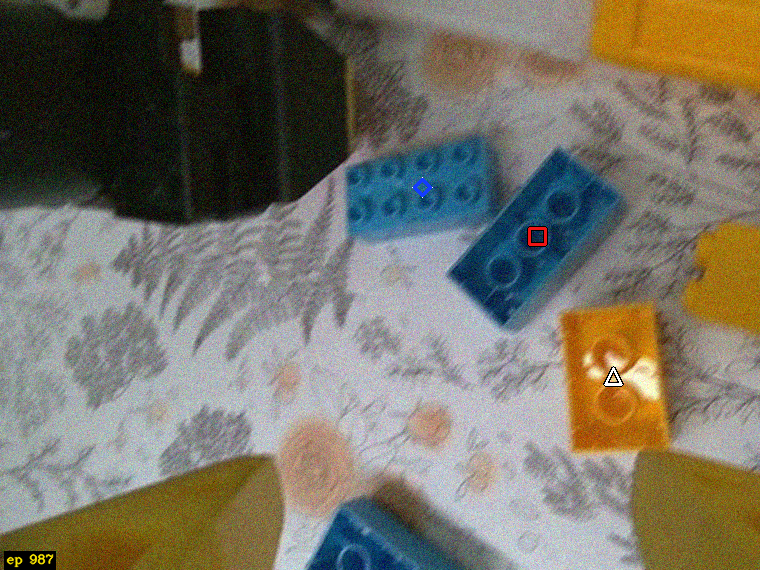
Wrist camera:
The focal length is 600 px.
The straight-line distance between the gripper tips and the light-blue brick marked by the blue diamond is 16.0 centimetres.
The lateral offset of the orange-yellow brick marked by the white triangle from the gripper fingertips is 5.5 centimetres to the right.
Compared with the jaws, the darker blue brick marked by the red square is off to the right.
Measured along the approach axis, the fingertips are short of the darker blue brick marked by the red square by 13.7 centimetres.
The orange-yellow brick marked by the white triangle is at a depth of 20.1 centimetres.
